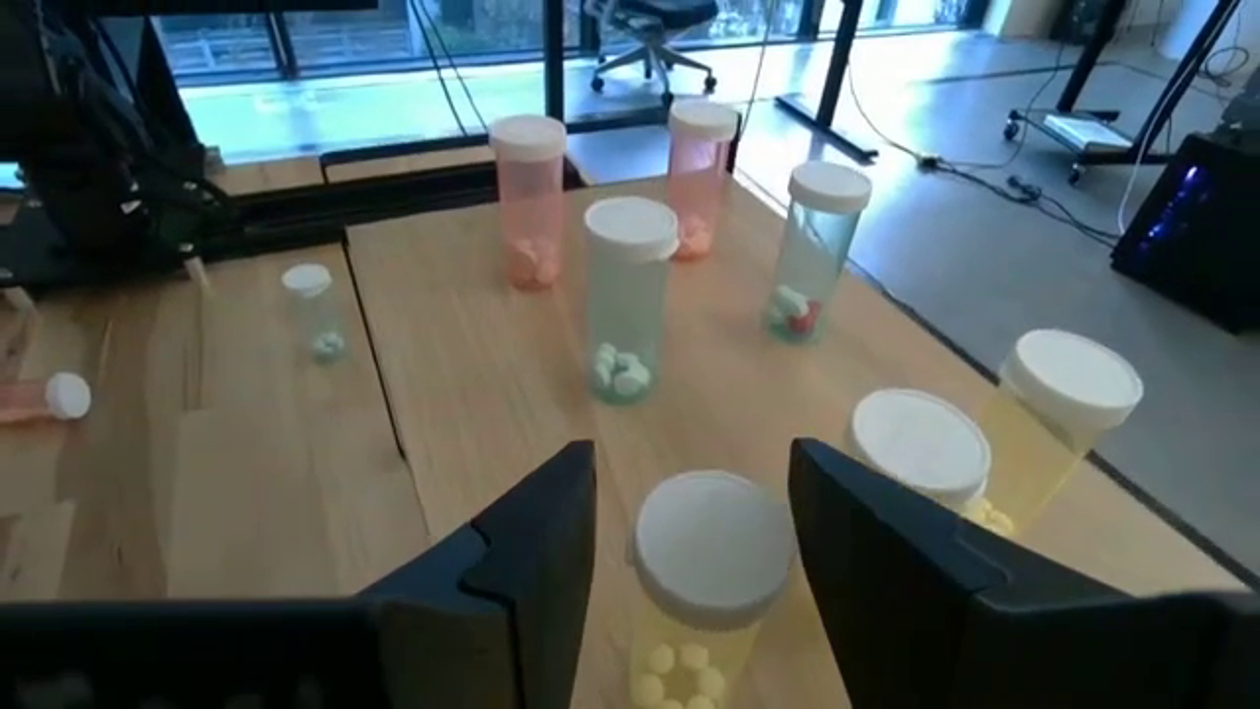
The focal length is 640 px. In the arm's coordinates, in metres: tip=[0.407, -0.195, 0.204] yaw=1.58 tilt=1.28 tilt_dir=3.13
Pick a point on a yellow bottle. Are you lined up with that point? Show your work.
Yellow bottle: pixel (711, 572)
Spot straight below the gripper: (701, 474)
Gap right in the picture: about 0.001 m
Gap up in the picture: about -0.019 m
Picture right, in the arm's axes = (cos(yaw), sin(yaw)) = (cos(1.58), sin(1.58)) = (-0.009, 1.000)
Picture up, in the arm's axes = (-sin(yaw), cos(yaw)) = (-1.000, -0.009)
Move = gap right * picture right + gap up * picture up = 0.001 * (-0.009, 1.000) + (-0.019) * (-1.000, -0.009) = (0.019, 0.001) m
Goal = tip + move = (0.407, -0.195) + (0.019, 0.001) = (0.426, -0.194) m
Length of the move = sqrt(0.019^2 + 0.001^2) = 0.019 m
Lined up (within 0.02 m)? 0.019 < 0.02, so yes
